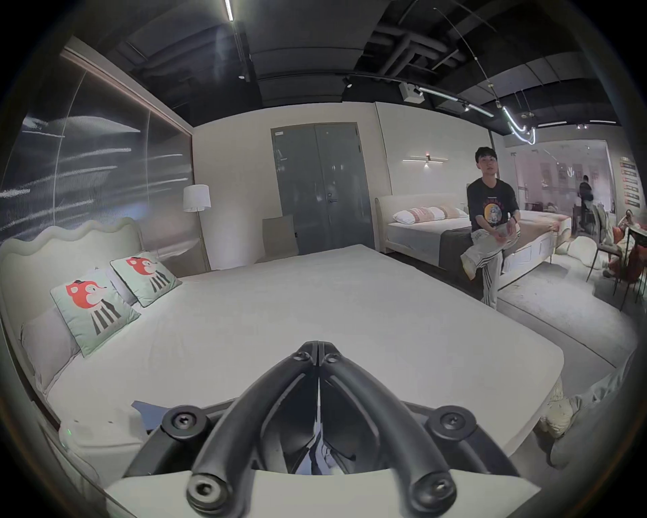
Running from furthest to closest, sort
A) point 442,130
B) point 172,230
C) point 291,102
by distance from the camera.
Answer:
point 442,130 > point 291,102 > point 172,230

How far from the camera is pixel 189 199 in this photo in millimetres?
1868

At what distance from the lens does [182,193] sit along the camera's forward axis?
215.1cm

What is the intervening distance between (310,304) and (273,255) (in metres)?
1.528

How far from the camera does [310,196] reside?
9.517 feet

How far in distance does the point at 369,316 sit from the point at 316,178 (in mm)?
2756

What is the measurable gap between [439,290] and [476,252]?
30.35 inches

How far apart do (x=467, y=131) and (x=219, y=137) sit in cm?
522.7

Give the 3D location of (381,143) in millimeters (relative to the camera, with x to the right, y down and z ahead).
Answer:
(1021, -2029, 2855)

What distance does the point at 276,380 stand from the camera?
7.0 centimetres

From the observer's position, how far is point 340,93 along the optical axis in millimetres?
2337

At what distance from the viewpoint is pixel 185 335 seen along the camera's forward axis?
50.4cm

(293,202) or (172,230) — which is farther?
(293,202)

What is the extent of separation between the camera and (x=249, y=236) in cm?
286.4

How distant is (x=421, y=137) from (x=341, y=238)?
2.572m

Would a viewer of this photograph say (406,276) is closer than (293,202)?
Yes

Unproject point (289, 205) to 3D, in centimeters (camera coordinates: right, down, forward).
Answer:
(-52.2, -85.5, 287.9)

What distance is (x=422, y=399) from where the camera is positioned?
0.233 meters

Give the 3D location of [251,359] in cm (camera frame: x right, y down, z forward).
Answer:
(-17.0, 23.7, 39.7)

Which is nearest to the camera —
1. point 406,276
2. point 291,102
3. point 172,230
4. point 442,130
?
point 406,276

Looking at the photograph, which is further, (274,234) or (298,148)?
(298,148)

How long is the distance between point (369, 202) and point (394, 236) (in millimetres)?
761

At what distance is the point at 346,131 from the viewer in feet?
8.954
